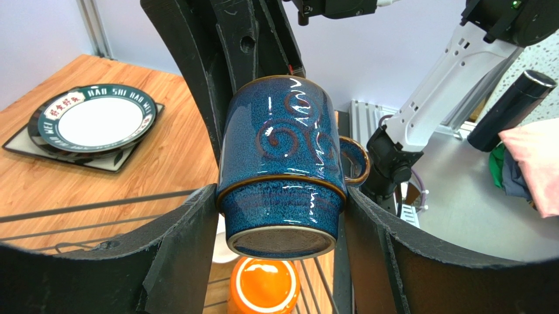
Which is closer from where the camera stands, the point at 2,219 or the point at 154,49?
the point at 2,219

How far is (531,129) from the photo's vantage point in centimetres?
66.6

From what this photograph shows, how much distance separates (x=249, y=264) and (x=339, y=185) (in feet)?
0.82

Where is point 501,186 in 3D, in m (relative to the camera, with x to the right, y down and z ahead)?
(0.518, 0.063, 0.667)

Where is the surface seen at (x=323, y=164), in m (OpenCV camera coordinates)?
(0.018, 0.002, 0.124)

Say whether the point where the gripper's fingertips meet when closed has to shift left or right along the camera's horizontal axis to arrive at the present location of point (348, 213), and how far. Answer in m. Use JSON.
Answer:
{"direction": "right", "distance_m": 0.031}

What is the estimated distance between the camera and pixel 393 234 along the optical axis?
0.278ft

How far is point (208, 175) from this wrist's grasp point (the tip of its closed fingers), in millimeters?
431

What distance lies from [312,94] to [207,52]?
72 mm

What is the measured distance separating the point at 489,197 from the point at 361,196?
0.68 meters

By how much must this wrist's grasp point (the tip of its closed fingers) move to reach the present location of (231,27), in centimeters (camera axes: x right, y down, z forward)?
(-2.8, -9.1, 0.4)

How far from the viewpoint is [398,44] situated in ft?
2.28

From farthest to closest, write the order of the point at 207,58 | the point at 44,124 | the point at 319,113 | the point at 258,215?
1. the point at 44,124
2. the point at 207,58
3. the point at 319,113
4. the point at 258,215

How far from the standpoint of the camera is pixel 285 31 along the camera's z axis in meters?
0.18

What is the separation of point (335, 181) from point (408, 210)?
20.29 inches

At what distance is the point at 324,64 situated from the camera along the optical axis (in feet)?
2.45

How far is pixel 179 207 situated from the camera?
110mm

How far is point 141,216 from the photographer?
18.62 inches

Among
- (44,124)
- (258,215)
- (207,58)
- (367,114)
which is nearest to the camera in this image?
(258,215)

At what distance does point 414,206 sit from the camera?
0.59 meters

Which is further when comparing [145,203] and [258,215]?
[145,203]

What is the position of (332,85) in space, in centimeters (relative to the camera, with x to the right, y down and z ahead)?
(13.7, -20.8, 78.9)

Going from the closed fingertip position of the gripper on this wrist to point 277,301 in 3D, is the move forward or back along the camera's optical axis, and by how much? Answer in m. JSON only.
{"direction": "forward", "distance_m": 0.168}

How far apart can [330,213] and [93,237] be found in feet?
1.50

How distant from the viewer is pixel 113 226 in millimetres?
454

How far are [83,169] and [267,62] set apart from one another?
493 mm

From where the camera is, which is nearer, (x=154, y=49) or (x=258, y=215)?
(x=258, y=215)
